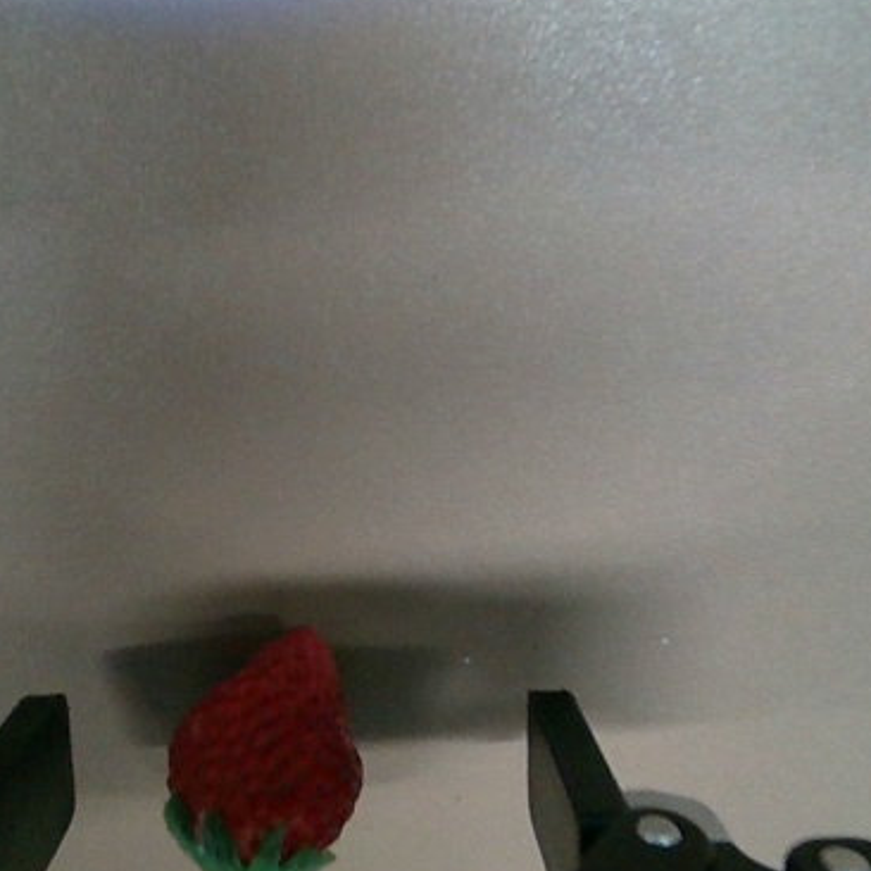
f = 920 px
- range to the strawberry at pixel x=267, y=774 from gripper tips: 1.1 inches
